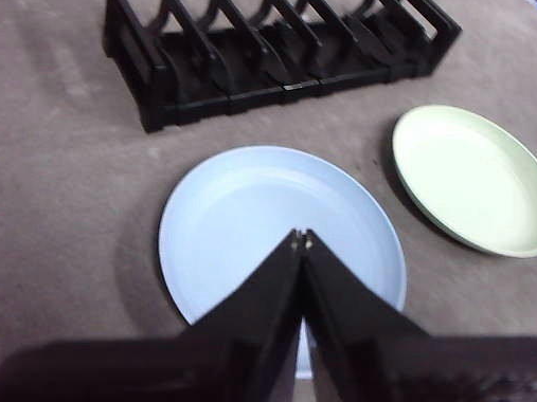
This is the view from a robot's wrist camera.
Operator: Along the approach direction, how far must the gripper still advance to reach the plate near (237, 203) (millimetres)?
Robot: Something like 254 mm.
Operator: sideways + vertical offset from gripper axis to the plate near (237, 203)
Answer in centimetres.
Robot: Move the gripper 5.5 cm to the left and 11.6 cm down.
